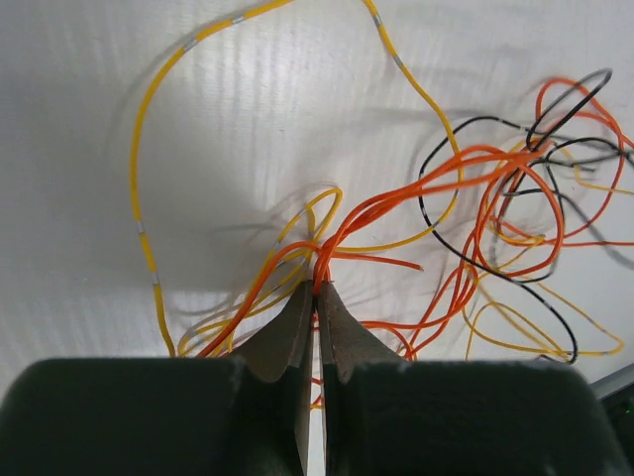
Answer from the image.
[INFO] pixel (378, 239) distance from lens: 14.9 cm
[INFO] pixel (313, 17) distance from lens: 10.0 cm
[INFO] pixel (260, 149) distance from lens: 11.2 cm
